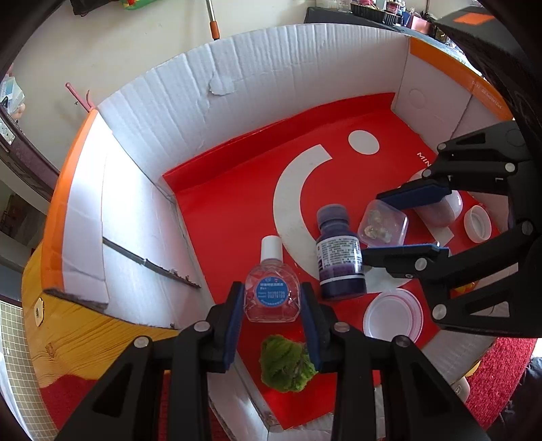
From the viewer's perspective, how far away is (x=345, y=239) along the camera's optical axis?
0.125 m

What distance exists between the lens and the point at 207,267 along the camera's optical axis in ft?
0.506

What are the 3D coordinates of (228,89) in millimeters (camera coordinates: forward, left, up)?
(130, 34, 112)

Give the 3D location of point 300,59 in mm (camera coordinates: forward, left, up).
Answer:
(128, -24, 147)

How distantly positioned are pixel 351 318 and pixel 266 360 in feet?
0.214

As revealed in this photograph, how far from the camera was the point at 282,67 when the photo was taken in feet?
0.427

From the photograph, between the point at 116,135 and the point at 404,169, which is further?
the point at 404,169

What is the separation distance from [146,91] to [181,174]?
8.4cm

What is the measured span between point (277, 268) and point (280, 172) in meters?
0.095

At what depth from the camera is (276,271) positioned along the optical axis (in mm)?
121

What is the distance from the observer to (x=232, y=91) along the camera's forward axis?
133 mm

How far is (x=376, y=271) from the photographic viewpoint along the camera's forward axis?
0.450ft

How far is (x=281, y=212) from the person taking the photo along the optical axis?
165mm

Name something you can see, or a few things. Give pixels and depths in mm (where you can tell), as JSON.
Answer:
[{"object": "purple bottle", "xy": [339, 261], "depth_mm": 121}, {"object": "clear eye-drop bottle", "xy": [272, 295]}, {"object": "translucent white jar", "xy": [440, 207], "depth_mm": 126}, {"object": "white cap", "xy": [478, 224]}, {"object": "green crumpled leaf toy", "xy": [288, 363], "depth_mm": 99}, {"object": "white round lid", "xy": [393, 317], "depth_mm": 123}]

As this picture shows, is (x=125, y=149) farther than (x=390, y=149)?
No

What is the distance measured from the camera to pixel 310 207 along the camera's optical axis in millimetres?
165

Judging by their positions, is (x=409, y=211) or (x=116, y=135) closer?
(x=116, y=135)

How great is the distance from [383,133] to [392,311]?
18.4 centimetres
